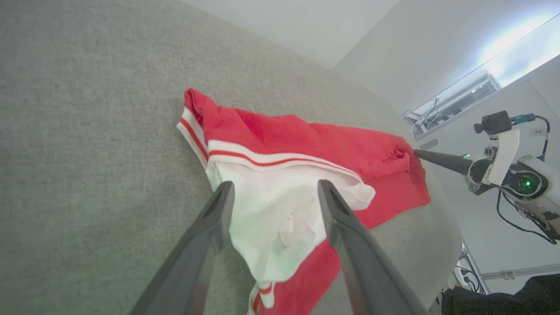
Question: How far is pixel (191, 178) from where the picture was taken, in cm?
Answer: The camera is 15.4 cm from pixel (191, 178).

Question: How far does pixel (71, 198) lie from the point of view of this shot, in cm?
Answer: Close to 11.0 cm.

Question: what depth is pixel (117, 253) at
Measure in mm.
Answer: Roughly 112 mm.

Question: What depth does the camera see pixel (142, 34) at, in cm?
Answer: 19.4 cm or so.

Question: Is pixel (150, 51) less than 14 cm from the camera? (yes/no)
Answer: no

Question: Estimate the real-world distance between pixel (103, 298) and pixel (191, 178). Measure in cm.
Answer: Best guess: 7.9 cm.

